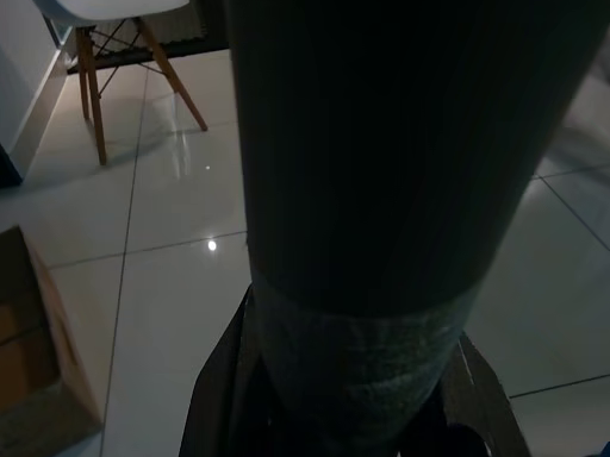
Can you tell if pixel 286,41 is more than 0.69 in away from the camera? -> yes
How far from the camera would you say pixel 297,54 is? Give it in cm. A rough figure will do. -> 4
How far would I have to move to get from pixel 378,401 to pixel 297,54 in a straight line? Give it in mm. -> 43
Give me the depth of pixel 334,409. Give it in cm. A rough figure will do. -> 6
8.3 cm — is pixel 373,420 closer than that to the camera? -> yes
